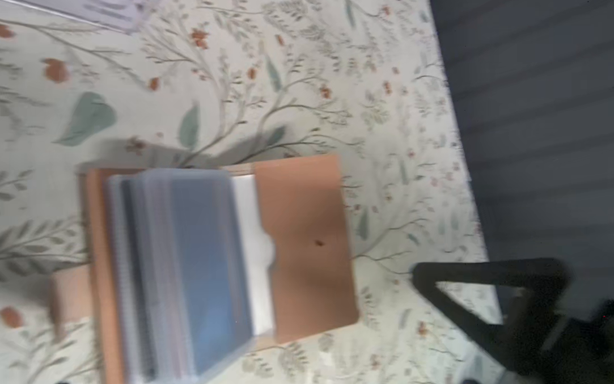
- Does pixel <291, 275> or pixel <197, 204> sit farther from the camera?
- pixel <291, 275>
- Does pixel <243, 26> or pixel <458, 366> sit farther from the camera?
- pixel <458, 366>
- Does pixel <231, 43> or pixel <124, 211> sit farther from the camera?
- pixel <231, 43>
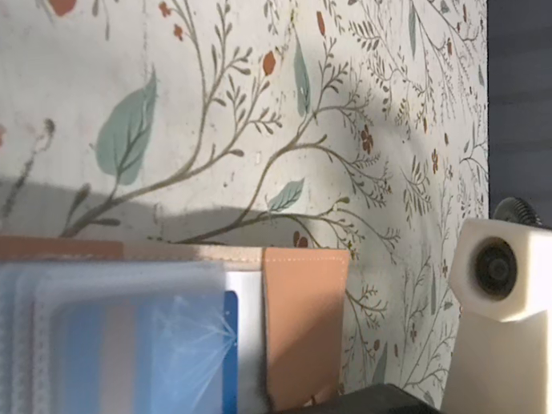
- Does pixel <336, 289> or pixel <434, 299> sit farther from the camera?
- pixel <434, 299>
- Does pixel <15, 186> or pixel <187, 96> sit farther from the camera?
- pixel <187, 96>
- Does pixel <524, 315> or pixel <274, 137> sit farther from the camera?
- pixel <274, 137>
